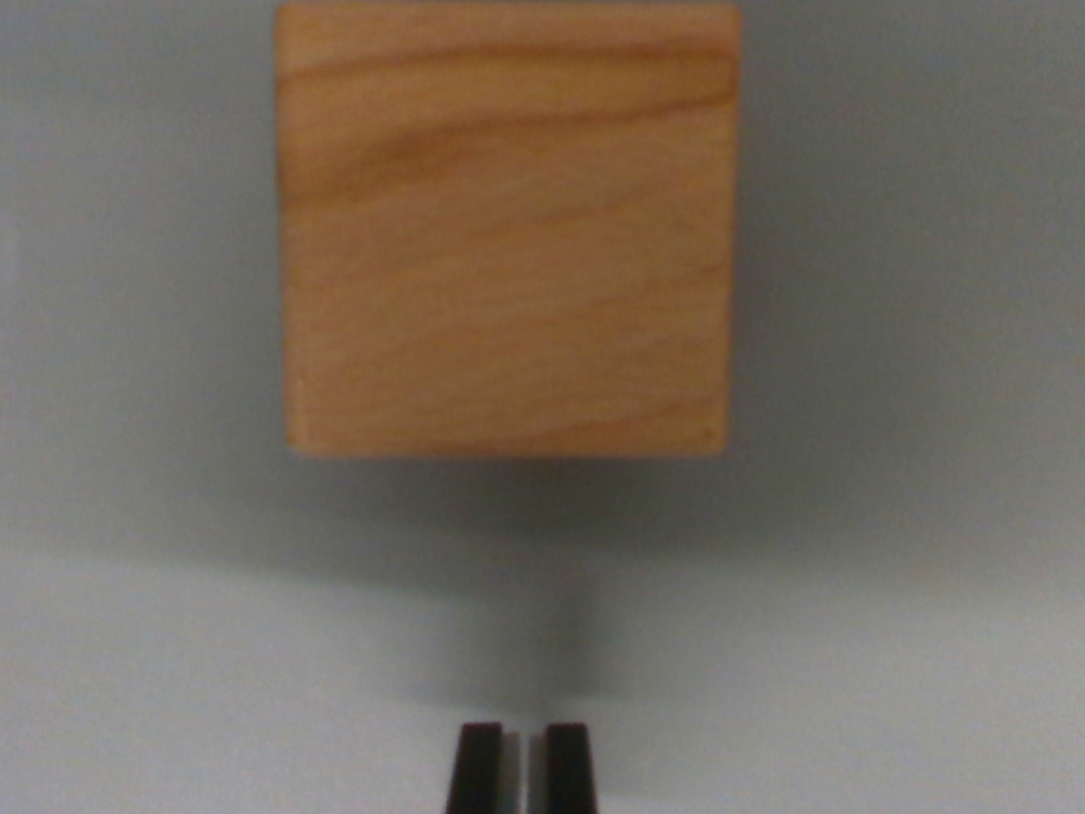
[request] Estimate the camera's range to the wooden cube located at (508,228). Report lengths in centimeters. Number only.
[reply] 11.4
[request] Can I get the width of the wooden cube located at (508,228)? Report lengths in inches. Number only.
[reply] 1.7
